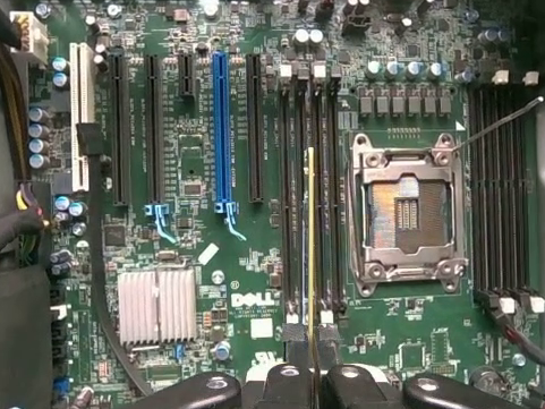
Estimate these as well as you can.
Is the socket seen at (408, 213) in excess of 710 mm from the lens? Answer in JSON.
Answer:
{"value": false}
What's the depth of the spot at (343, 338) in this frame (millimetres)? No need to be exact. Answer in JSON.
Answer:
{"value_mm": 282}
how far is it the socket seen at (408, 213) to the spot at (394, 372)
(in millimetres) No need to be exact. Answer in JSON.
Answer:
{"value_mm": 103}
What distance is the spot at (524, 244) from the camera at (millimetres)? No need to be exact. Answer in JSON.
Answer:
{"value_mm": 288}
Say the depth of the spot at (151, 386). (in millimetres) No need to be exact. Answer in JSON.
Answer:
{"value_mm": 272}
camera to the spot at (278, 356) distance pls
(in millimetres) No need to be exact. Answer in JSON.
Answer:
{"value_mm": 279}
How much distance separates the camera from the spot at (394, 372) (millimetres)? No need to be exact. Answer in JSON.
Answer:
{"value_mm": 285}
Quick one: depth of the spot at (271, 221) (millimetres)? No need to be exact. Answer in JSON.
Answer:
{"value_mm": 278}
